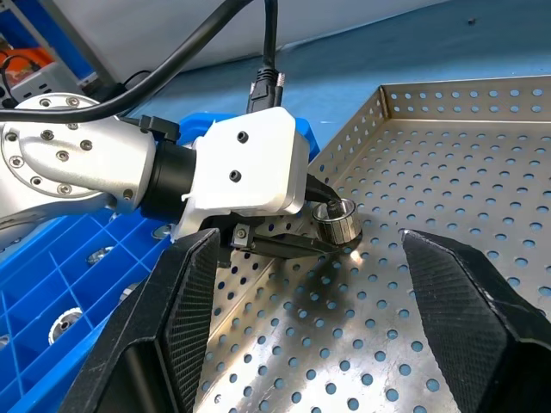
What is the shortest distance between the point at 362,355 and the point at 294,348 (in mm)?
42

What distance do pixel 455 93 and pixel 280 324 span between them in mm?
244

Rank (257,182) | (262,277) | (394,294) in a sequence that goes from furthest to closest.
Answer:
(262,277) > (394,294) > (257,182)

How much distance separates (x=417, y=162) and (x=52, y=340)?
0.342 metres

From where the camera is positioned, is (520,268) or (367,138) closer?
(520,268)

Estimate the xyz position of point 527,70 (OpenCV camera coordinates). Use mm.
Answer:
(242, -135, 319)

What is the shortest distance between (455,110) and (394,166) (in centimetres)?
7.9

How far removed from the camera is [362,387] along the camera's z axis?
6.94 inches

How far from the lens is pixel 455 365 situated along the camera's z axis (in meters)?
0.075

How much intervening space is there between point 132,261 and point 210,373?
159 millimetres

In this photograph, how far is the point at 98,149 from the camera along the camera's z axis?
17.2cm

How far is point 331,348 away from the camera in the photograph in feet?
0.647

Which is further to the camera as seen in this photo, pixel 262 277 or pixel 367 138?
pixel 367 138

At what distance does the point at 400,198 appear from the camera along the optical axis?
0.262 metres

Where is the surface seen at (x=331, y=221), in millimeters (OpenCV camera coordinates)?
(43, 8, 247)

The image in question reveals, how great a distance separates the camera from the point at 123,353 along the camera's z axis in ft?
0.188

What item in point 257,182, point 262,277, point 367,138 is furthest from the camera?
point 367,138

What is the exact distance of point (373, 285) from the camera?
0.216 m

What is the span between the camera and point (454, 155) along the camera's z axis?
0.272m

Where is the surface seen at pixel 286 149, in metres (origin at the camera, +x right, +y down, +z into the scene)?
(0.007, -0.029, 0.160)

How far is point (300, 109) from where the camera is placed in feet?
1.525

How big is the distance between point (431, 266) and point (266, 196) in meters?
0.087

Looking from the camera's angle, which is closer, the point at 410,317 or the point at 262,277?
the point at 410,317
